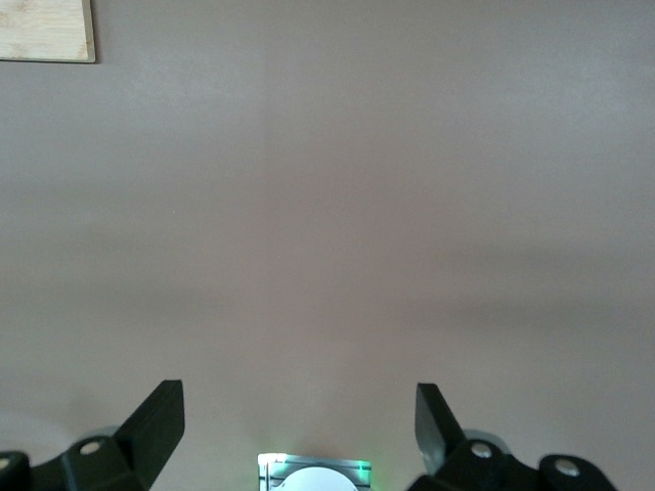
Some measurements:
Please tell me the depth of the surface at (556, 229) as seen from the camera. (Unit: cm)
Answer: 55.5
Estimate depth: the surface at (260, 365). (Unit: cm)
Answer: 64.6
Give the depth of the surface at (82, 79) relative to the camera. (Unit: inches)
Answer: 21.7
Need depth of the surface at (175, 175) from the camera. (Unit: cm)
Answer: 57.6
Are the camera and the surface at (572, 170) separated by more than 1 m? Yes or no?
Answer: no
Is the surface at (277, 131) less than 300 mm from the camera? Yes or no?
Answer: no
